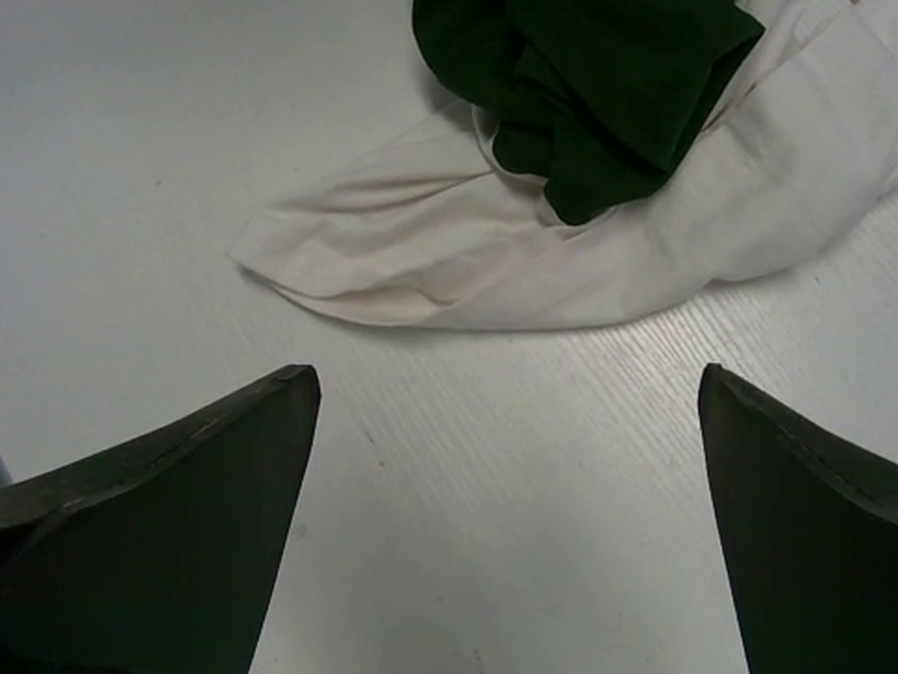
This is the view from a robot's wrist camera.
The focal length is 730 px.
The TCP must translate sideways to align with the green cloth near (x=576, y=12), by 2.1 cm right.
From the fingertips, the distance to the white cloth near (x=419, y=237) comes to 21.5 cm.
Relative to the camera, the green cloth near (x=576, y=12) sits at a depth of 29.1 cm.
